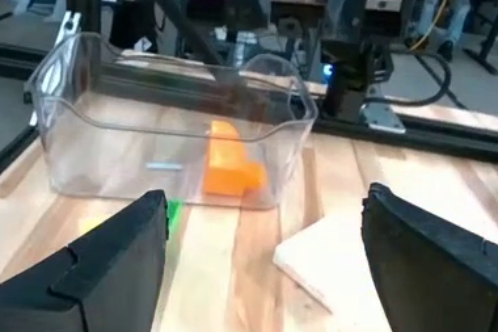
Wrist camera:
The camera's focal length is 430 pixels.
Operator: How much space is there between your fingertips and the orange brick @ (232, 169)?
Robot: I estimate 0.285 m.
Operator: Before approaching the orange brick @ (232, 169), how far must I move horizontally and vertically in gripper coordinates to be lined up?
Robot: Go 0.010 m to the left and 0.109 m down.
